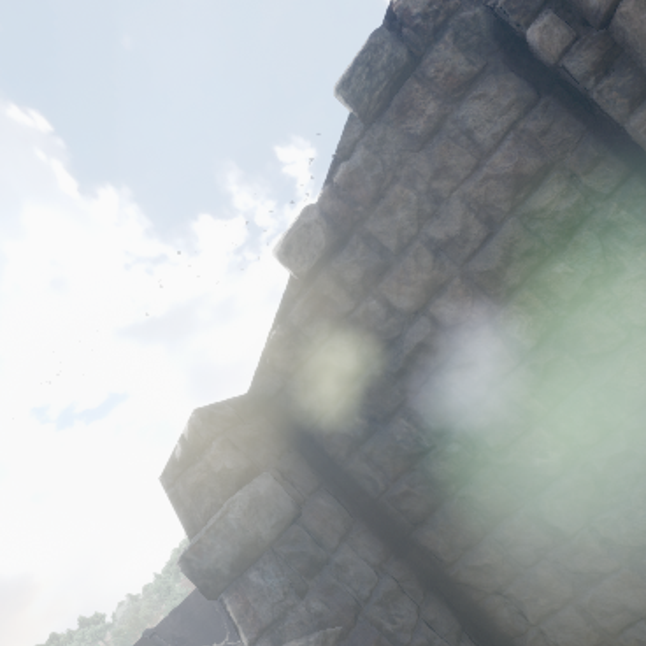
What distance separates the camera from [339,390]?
5.41 metres

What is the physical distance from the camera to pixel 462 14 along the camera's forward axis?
458cm

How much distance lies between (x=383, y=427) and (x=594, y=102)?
322cm

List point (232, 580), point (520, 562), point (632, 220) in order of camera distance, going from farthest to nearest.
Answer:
point (520, 562)
point (232, 580)
point (632, 220)

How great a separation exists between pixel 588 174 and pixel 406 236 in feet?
5.10

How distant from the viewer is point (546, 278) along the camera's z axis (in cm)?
450

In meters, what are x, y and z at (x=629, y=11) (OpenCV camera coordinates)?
(2.02, -2.02, 3.63)

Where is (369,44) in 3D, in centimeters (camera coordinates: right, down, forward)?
(42, -226, 484)

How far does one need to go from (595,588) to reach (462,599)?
1.26 metres

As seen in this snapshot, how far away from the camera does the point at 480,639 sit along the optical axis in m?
5.00

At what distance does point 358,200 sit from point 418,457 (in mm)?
2412

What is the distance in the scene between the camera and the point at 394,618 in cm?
454

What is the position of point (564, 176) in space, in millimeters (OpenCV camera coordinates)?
(1936, -1154, 4374)

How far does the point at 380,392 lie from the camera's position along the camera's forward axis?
5.23 m

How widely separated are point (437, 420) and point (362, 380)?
2.66 feet

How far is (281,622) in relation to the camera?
13.7 ft

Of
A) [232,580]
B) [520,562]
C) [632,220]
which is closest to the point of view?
[632,220]

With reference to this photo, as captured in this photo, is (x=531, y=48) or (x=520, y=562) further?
(x=520, y=562)

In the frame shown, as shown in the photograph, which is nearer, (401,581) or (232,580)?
(232,580)

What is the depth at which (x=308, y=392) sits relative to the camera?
5.55 m

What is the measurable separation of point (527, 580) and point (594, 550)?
69cm

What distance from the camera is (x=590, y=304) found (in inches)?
172
